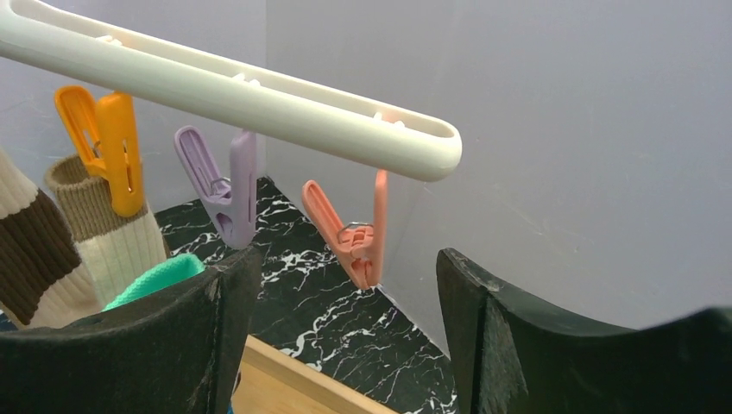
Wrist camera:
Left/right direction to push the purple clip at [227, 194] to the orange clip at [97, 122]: left.
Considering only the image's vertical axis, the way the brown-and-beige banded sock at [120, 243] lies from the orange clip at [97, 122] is down.
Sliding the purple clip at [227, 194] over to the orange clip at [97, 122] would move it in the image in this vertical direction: up.
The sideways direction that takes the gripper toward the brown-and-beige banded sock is left.
